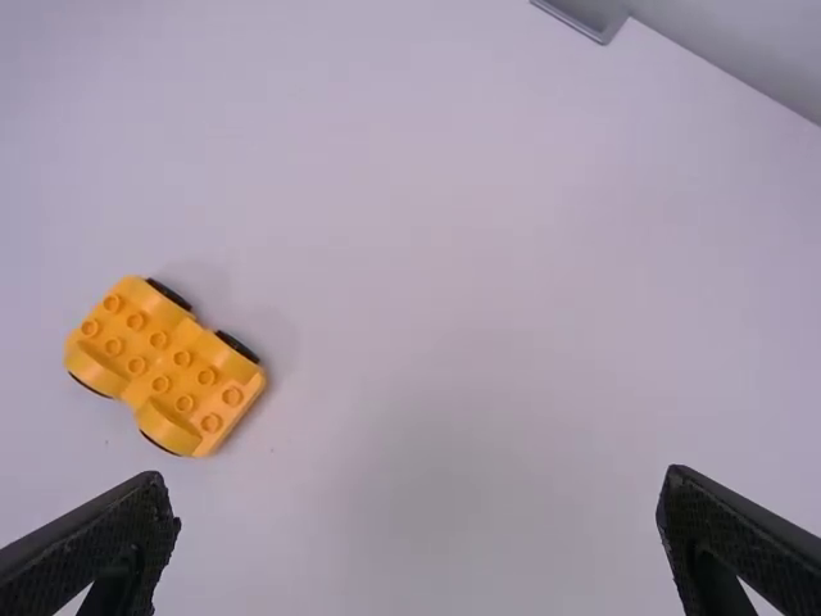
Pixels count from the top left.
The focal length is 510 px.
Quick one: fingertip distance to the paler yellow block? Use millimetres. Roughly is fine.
About 209 millimetres.

